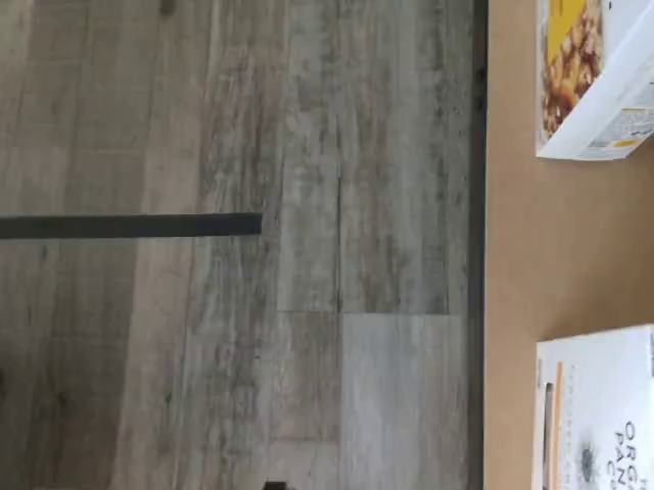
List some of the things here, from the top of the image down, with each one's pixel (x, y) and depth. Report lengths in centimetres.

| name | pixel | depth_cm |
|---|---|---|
| white yellow food box | [595, 63] | 30.1 |
| black metal bar | [214, 225] | 50.4 |
| white yellow food box | [594, 421] | 27.1 |

